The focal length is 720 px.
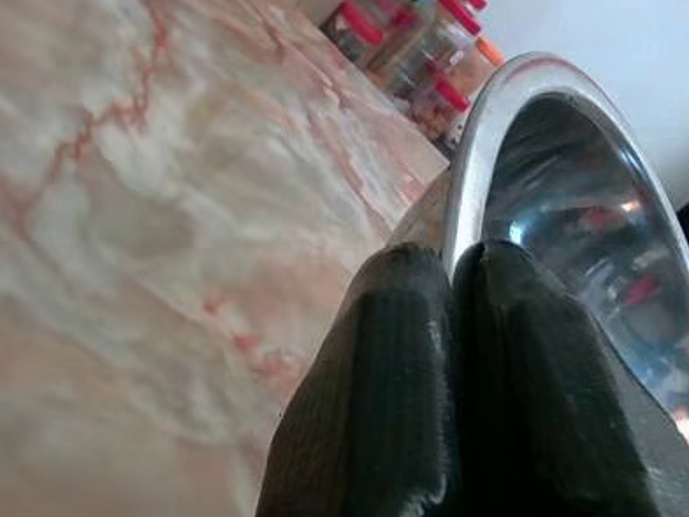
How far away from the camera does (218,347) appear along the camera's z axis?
331mm

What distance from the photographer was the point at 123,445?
0.260 m

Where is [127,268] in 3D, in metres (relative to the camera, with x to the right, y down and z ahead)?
(-0.094, 0.004, 0.322)

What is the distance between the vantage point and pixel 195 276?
1.158ft

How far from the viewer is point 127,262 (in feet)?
1.065

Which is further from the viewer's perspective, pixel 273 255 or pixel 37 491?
pixel 273 255

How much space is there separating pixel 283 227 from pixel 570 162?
0.934ft

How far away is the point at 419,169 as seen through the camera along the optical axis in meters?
0.760

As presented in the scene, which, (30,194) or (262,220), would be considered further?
(262,220)

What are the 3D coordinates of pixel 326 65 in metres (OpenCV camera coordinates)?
(-0.019, -0.209, 0.770)

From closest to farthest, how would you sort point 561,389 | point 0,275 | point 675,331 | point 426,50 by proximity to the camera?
point 561,389
point 675,331
point 0,275
point 426,50

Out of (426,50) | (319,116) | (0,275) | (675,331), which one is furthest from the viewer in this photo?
(426,50)

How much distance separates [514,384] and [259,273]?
1.094 feet

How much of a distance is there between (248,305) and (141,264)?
6.1 centimetres

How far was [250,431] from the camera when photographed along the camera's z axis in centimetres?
30.9

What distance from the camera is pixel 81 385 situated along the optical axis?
0.867 feet

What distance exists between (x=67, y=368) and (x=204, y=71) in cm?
31.3

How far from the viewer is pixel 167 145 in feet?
1.371

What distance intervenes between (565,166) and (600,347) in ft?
0.398

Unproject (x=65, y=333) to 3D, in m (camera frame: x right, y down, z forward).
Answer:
(-0.102, 0.027, 0.275)

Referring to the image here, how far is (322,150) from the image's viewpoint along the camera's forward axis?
58.7 centimetres

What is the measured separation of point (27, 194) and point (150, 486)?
0.136 meters

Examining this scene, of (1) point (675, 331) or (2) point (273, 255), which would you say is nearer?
(1) point (675, 331)
